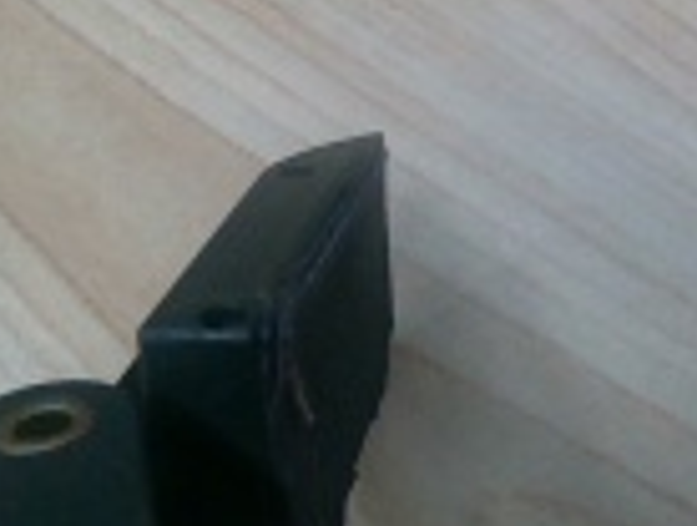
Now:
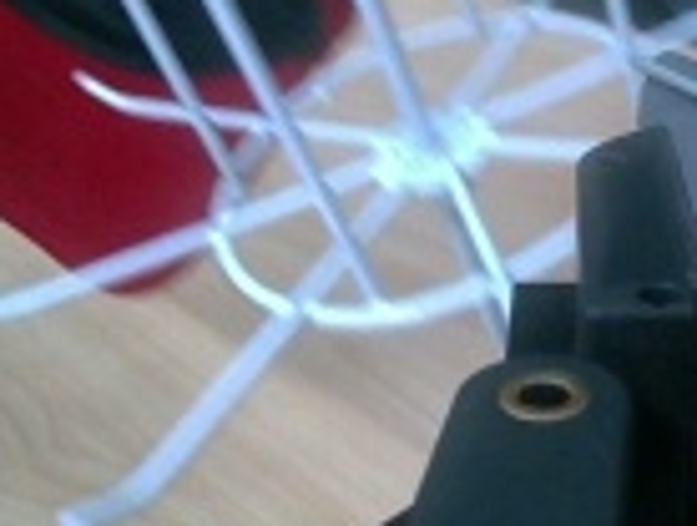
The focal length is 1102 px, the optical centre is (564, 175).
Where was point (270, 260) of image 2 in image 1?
out of view
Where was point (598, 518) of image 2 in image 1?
on the gripper
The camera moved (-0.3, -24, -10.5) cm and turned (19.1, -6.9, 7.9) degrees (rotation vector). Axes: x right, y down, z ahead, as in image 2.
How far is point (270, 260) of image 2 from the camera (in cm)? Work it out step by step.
Match in image 1: out of view, so can't triangulate
Estimated depth ≈ 53.2 cm
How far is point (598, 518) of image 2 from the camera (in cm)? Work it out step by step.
Match in image 1: it moves with the camera, so can't triangulate
Estimated depth ≈ 6.2 cm
